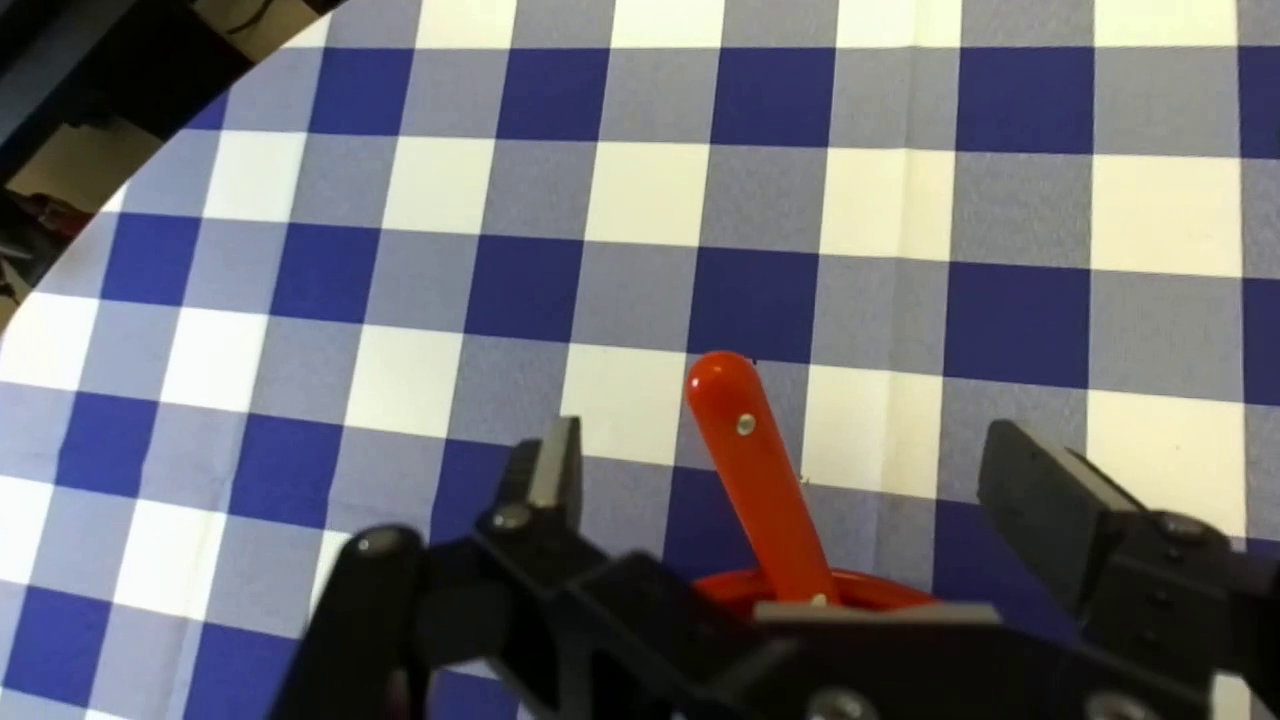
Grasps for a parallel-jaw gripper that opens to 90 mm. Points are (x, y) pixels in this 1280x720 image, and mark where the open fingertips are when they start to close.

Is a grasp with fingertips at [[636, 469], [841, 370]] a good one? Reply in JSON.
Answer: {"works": true}

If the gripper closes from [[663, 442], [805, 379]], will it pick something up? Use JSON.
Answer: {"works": true}

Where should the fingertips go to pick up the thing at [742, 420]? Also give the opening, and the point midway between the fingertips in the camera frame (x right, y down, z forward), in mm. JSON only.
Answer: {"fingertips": [[687, 505], [835, 454]], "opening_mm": 39, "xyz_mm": [31, 31, 186]}

